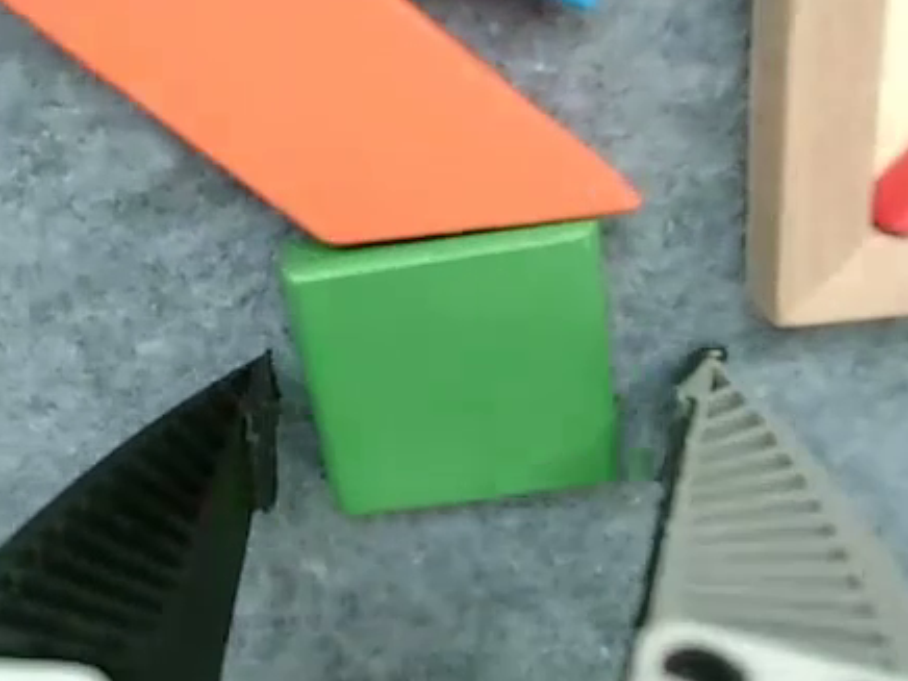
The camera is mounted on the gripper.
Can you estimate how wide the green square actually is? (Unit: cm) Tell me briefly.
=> 3 cm, roughly.
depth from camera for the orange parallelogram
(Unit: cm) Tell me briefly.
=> 10 cm, roughly.
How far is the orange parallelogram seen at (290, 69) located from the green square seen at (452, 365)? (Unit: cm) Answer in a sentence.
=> It comes to 4 cm.
